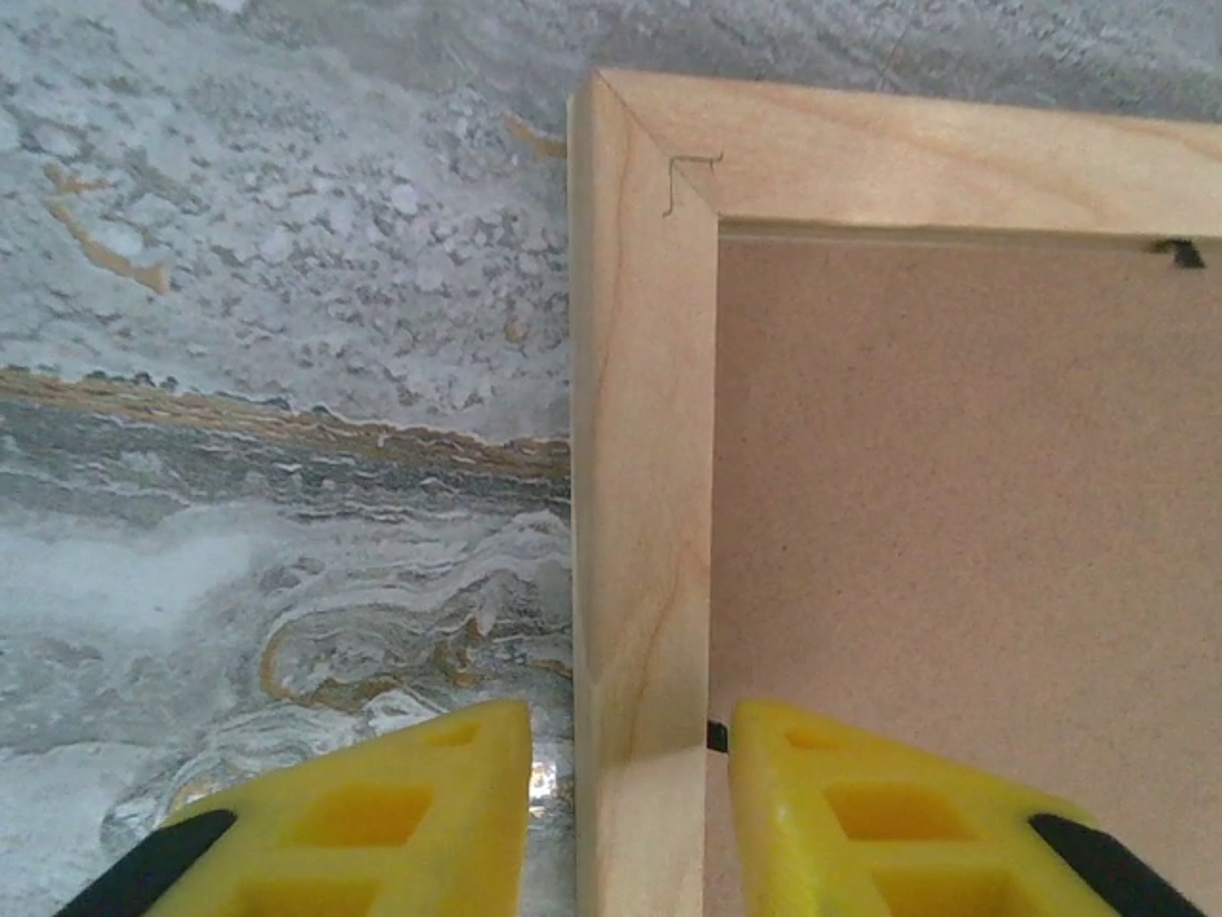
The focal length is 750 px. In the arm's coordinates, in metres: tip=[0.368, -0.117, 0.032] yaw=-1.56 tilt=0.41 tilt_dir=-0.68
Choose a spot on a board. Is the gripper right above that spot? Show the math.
Board: at (955, 537)
Where the gripper would land: (624, 730)
Gap right in the image ≈ 0.054 m
Gap up in the image ≈ 0.019 m
Image right, in the arm's axes = (cos(yaw), sin(yaw)) = (cos(-1.56), sin(-1.56)) = (0.011, -1.000)
Image up, in the arm's axes = (-sin(yaw), cos(yaw)) = (1.000, 0.011)
Move = gap right × image right + gap up × image up = 0.054 × (0.011, -1.000) + 0.019 × (1.000, 0.011) = (0.020, -0.054) m
New position = tip + move = (0.368, -0.117) + (0.020, -0.054) = (0.388, -0.171) m
Length of the move = √(0.020² + (-0.054)²) = 0.058 m
Lined up (within 0.02 m)? 0.058 ≥ 0.02, so no
